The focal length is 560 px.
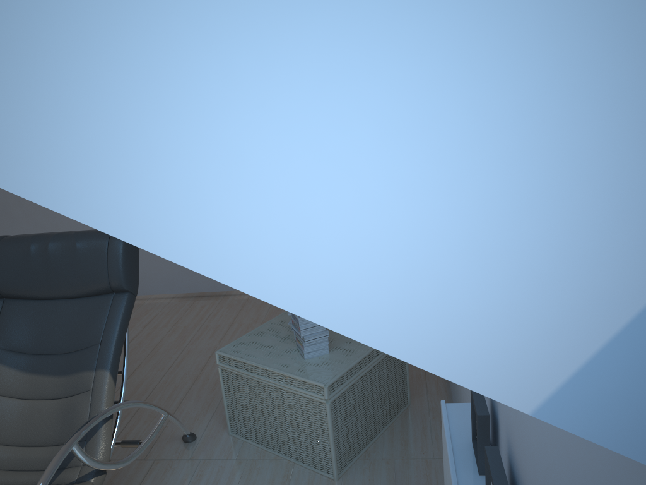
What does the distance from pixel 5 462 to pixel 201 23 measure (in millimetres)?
2583

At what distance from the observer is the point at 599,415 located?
1.34 feet

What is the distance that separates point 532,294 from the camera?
1.27 ft

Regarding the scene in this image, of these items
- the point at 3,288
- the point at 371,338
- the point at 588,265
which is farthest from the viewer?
the point at 3,288

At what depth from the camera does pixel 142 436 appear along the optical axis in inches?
124

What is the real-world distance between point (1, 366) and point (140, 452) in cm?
73

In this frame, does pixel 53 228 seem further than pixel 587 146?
Yes

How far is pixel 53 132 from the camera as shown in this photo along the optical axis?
40 centimetres

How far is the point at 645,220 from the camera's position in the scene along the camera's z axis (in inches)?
14.3

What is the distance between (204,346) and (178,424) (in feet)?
4.23

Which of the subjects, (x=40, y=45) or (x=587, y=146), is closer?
(x=587, y=146)

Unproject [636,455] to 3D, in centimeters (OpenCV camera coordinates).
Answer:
(23, 16, 41)

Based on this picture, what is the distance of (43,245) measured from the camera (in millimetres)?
2584

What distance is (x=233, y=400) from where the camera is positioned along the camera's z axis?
2976 mm

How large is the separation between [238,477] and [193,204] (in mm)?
2636

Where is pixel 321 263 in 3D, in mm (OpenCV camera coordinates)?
(-1, 15, 400)

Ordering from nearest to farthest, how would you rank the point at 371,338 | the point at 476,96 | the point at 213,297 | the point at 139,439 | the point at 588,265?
the point at 476,96 → the point at 588,265 → the point at 371,338 → the point at 139,439 → the point at 213,297

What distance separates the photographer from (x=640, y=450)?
41 cm

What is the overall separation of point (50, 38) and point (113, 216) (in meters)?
0.13

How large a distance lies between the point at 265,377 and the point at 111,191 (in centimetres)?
245

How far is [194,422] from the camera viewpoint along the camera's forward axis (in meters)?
3.23

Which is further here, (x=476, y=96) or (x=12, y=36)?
(x=12, y=36)

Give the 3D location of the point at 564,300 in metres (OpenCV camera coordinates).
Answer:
(0.17, 0.04, 0.39)
